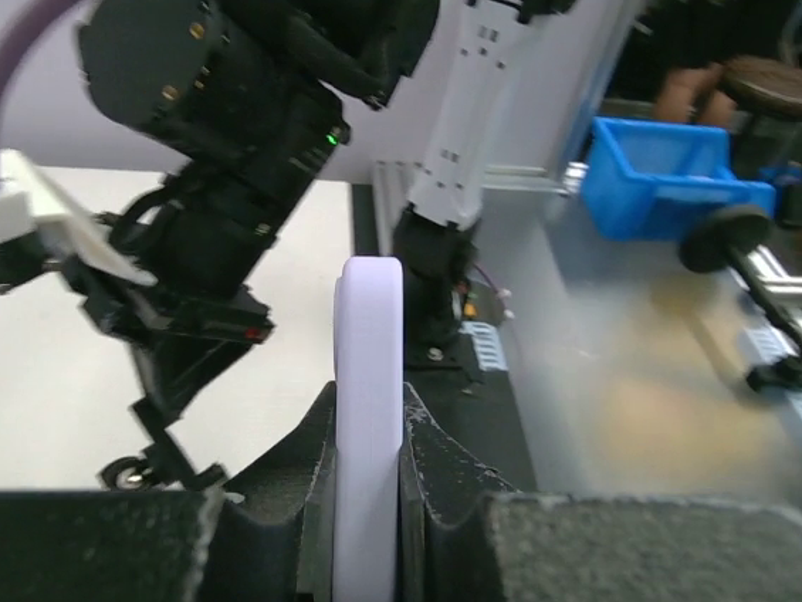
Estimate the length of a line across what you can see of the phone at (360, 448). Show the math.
True size ≈ 1.1 cm
Edges: (337, 448), (400, 448)
Size in the image = 400 − 337 = 63 px
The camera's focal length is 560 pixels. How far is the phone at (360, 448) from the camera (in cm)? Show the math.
Depth = focal length × true size ÷ size in the image = 560 × 1.1 ÷ 63 = 9.8 cm
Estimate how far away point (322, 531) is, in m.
0.078
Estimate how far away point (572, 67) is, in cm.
78.2
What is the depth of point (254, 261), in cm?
28.4
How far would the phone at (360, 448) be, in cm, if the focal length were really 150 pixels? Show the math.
Depth = focal length × true size ÷ size in the image = 150 × 1.1 ÷ 63 = 2.6 cm
